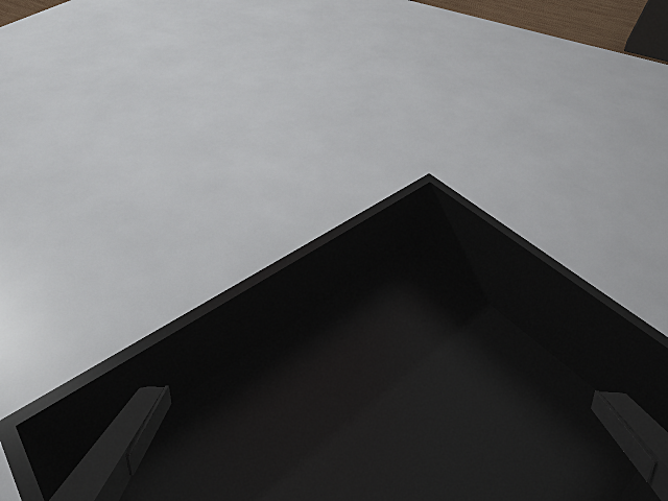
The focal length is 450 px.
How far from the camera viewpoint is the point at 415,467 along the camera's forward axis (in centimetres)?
24.1

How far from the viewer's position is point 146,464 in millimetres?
236

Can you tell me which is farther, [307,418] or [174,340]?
[307,418]

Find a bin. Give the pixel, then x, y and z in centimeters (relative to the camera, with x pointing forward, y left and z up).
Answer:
[374, 376], at (27.4, -2.4, -7.6)

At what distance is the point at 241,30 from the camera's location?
0.583 m

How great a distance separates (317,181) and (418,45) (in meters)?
0.296

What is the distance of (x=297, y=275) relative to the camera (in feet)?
0.861

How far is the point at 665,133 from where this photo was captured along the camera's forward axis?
1.531ft

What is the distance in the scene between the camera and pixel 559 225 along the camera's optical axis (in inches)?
14.57

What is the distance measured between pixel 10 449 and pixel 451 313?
9.65 inches

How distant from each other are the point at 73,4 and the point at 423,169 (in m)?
0.544

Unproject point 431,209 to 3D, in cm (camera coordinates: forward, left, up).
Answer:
(31.3, -6.7, 2.8)

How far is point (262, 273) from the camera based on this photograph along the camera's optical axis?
0.245 metres

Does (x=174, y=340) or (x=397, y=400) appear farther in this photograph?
(x=397, y=400)

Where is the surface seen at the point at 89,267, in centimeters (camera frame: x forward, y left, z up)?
(32.2, 17.4, -1.2)

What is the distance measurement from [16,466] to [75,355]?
0.108 meters

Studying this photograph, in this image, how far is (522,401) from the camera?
267 mm

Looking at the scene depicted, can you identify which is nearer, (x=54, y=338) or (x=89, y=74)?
(x=54, y=338)
